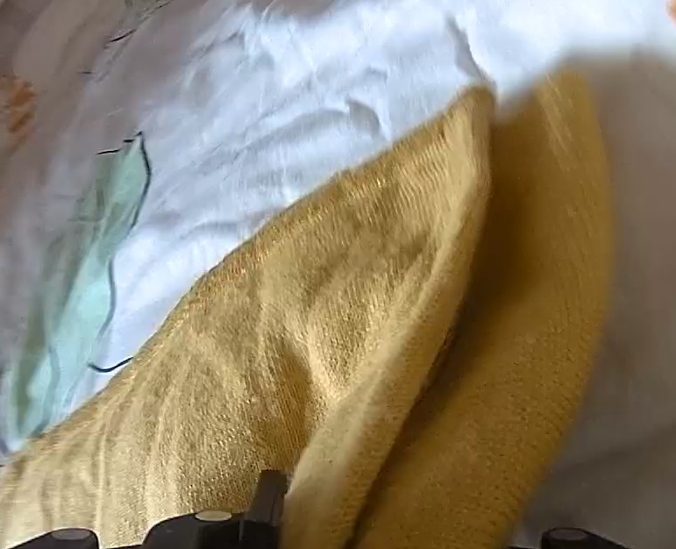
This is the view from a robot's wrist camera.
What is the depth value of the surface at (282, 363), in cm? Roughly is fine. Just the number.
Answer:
17
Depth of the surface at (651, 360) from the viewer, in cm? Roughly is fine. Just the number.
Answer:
11
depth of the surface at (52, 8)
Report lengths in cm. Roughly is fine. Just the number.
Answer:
97
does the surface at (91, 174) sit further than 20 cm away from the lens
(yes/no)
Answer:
yes
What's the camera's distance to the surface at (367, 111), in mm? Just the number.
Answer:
228
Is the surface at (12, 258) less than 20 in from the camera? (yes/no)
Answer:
no
